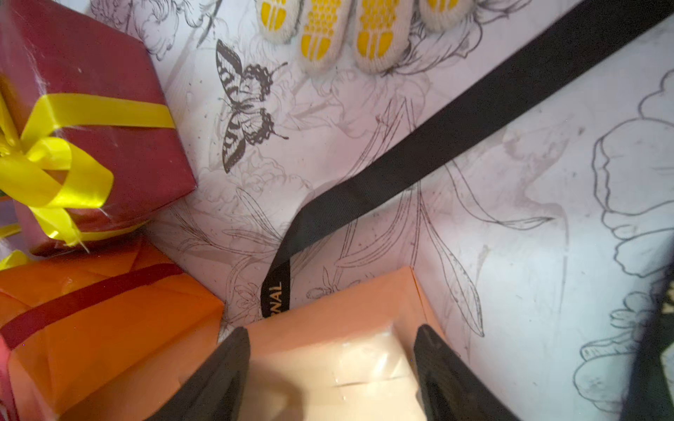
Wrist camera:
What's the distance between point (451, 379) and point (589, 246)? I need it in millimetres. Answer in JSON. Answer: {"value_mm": 102}
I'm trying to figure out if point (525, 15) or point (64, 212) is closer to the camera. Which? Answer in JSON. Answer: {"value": "point (525, 15)"}
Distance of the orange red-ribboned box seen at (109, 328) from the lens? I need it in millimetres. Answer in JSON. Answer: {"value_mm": 161}
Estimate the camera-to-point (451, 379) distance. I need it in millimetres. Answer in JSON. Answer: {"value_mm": 69}
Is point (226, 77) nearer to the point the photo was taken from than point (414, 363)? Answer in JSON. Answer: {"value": false}
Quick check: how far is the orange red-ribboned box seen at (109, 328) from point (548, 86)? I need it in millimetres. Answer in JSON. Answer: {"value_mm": 287}
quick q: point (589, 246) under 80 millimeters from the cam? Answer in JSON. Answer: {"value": false}
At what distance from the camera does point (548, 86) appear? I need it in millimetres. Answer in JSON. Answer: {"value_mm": 108}
